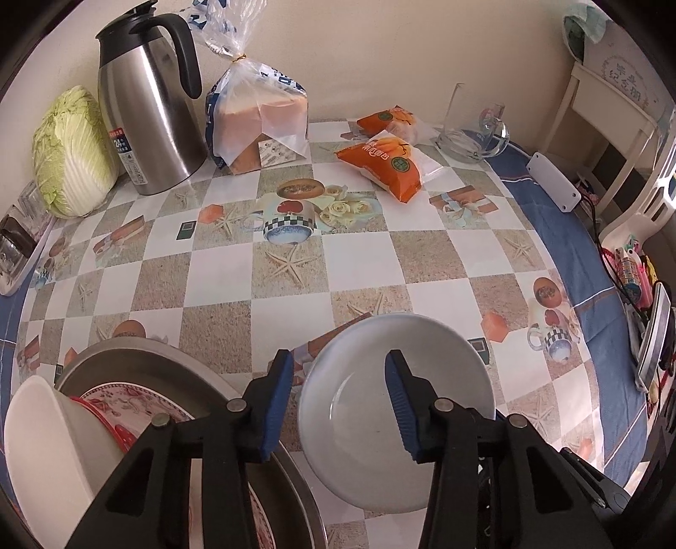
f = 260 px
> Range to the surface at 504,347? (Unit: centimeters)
around 19.3 centimeters
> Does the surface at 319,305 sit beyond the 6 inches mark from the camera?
yes
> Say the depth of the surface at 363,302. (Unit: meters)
around 0.211 meters
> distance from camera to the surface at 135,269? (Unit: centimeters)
around 21.7 centimeters
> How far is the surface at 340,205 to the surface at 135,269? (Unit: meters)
around 0.235 meters
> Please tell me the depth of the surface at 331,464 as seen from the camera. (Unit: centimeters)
around 12.3 centimeters
